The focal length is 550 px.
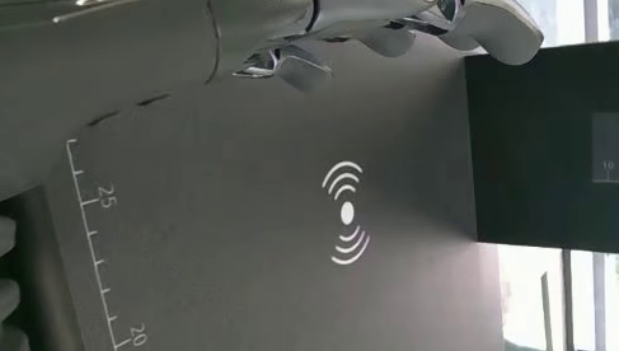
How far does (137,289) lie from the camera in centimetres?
20.0

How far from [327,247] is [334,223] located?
0.044ft

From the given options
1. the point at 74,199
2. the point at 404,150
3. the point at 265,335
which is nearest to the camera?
the point at 74,199

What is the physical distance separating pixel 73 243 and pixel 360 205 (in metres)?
0.16

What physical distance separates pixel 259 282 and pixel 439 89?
0.655 ft

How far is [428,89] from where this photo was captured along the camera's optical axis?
361mm

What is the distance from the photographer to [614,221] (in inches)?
13.97

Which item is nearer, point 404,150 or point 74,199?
point 74,199

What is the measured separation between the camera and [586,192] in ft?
1.19

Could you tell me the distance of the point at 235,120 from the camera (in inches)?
9.17

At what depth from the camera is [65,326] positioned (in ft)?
0.60

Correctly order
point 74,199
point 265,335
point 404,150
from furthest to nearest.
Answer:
1. point 404,150
2. point 265,335
3. point 74,199

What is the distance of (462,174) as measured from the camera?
1.317ft

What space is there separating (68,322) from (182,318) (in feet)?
0.14

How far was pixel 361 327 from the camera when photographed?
304 mm

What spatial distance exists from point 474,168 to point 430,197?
0.232 ft

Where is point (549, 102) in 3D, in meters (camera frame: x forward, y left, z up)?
(0.366, -0.169, 0.052)

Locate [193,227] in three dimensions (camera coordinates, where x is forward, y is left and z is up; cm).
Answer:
(21.7, 4.3, -2.0)

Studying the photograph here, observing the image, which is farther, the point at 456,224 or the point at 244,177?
the point at 456,224

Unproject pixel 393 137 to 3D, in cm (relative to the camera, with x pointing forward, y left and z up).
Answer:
(32.8, -5.1, 2.3)

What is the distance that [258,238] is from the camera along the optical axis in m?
0.24

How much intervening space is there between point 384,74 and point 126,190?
174 mm

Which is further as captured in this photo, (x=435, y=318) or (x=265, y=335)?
(x=435, y=318)
